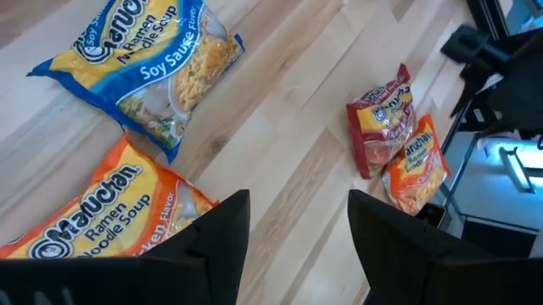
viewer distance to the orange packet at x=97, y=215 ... 195 mm.
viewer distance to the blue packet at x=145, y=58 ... 210 mm.
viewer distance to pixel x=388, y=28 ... 425 mm.
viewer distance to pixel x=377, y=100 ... 356 mm.
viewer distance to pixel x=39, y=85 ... 207 mm.
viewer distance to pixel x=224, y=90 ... 287 mm.
